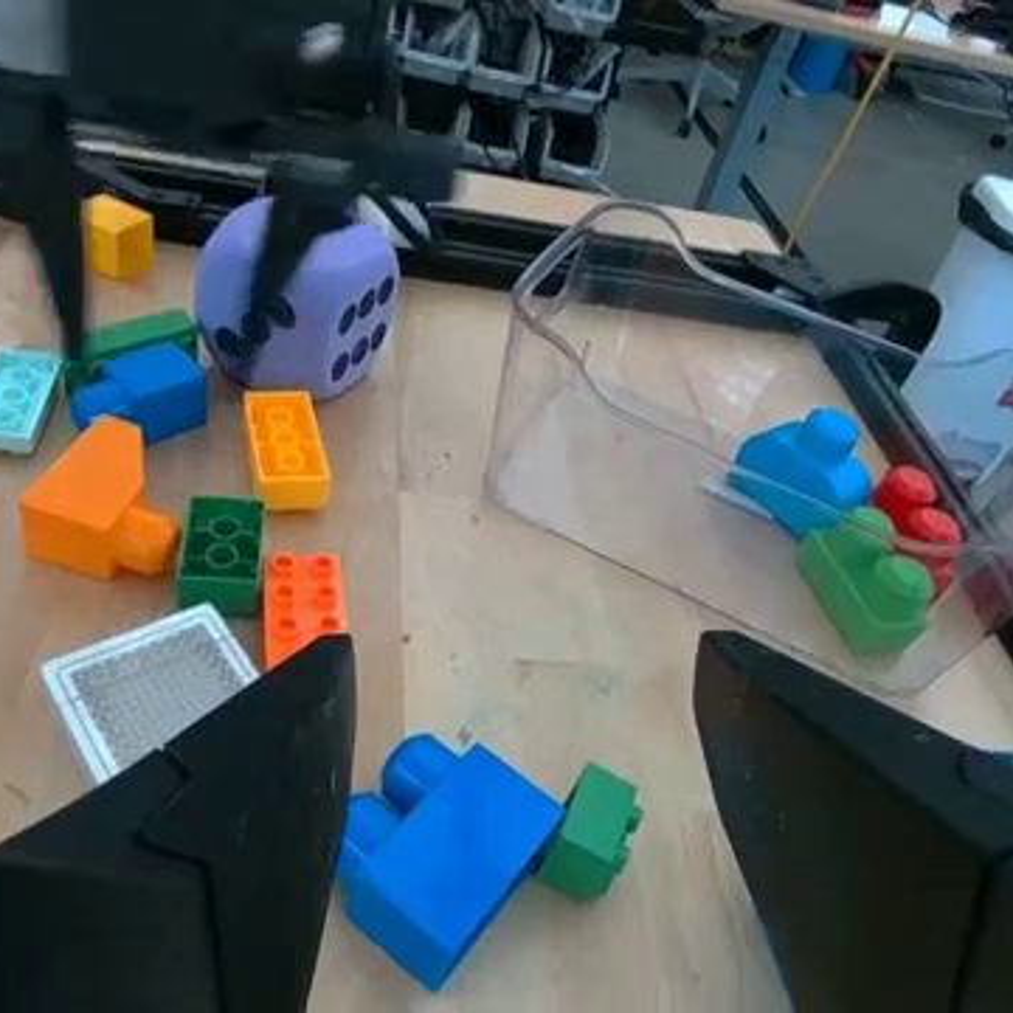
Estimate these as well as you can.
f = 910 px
So to get the purple die @ (302,347) to the blue brick @ (446,839), are we moving it closer to the camera or farther from the camera?
Closer.
Is the width of the orange building brick @ (97,533) under 3 cm? Return a boolean.
False
Down or up in the picture: which way must the orange building brick @ (97,533) go to end up at the blue brick @ (446,839)?
Down.
Does the purple die @ (302,347) need to be pushed right or left to be horizontally centred in the photo?
Right.
To end up at the orange building brick @ (97,533), should the purple die @ (302,347) be nudged left or right?
Left.
Does the blue brick @ (446,839) appear to the left or to the right of the orange building brick @ (97,533) in the frame?
Right.
